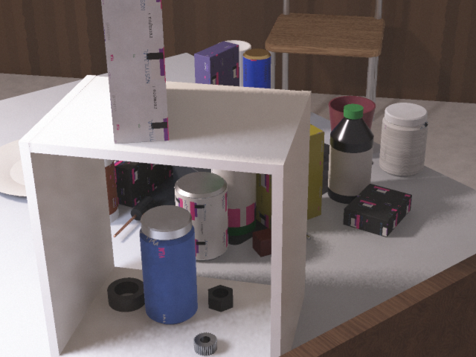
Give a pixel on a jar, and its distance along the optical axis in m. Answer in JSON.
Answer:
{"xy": [403, 139], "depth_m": 1.378}

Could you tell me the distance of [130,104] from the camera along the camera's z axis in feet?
2.774

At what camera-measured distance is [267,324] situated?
1.052 metres

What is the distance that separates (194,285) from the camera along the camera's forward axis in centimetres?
104.5

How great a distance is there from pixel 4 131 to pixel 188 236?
72.7 centimetres

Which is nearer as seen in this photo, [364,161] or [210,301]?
[210,301]

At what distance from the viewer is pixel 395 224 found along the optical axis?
4.167 feet

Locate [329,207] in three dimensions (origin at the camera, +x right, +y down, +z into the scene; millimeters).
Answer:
(145, 46, 1331)

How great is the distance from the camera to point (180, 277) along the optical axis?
101.7cm

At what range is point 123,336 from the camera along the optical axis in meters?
1.035

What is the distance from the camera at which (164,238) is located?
98.9 cm

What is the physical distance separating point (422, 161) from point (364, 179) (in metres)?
0.145

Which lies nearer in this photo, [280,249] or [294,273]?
[280,249]

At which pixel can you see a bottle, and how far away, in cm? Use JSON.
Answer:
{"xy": [349, 156], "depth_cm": 129.7}

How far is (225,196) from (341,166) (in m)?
0.231

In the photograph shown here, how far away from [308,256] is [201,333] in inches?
9.96

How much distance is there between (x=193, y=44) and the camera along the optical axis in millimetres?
3932

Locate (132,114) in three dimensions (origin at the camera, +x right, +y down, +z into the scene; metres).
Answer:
(-0.108, -0.065, 0.851)

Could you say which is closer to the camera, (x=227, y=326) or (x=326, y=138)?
(x=227, y=326)
